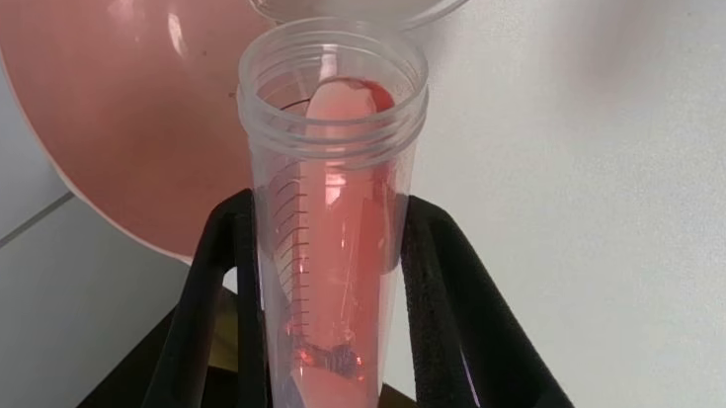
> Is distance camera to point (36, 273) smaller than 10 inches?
No.
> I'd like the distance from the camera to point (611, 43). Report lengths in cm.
23.1
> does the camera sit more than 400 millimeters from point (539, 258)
No.
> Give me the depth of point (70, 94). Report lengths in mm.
279
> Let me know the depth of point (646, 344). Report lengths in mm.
288
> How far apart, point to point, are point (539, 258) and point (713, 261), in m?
0.064
